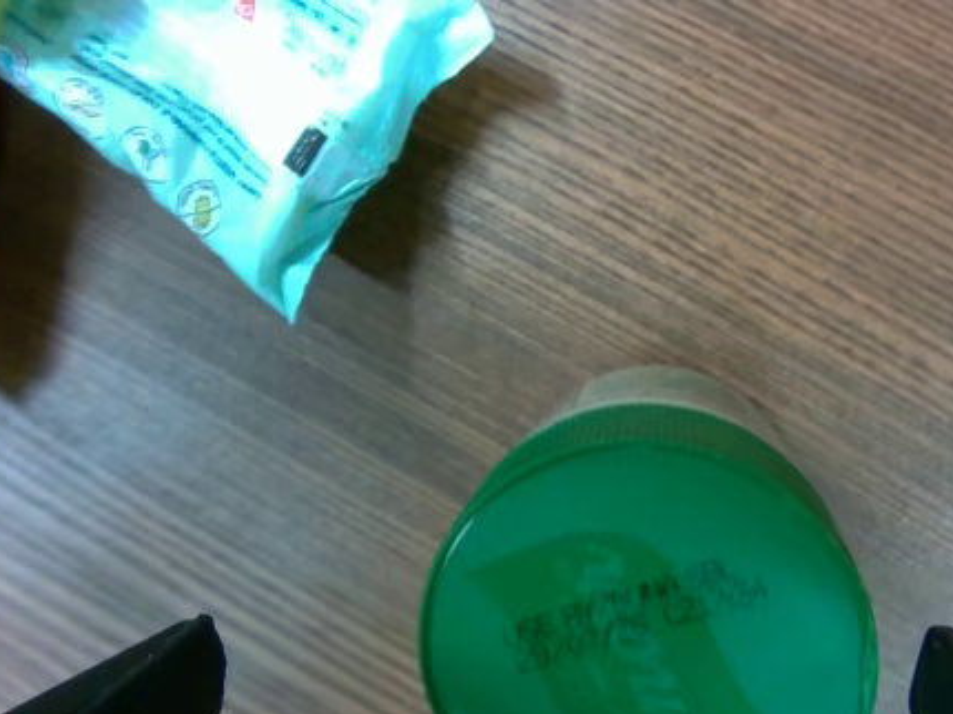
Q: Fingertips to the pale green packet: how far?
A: 136 mm
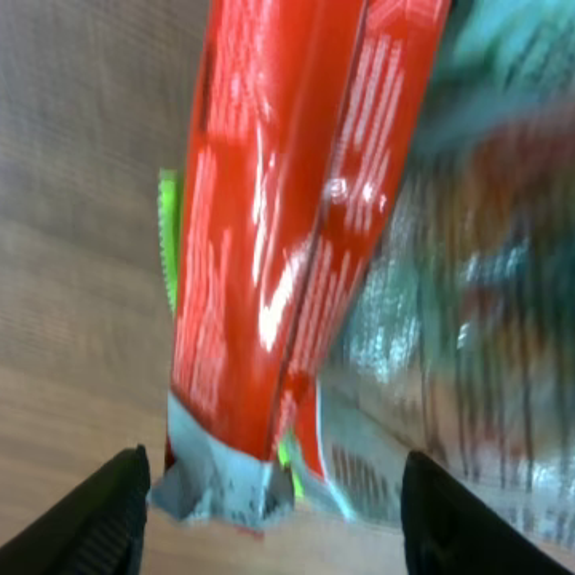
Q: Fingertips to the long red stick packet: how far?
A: 41 mm
